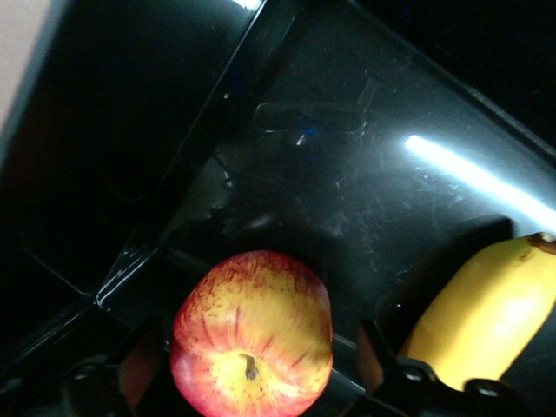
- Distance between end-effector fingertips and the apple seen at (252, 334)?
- Approximately 0.05 m
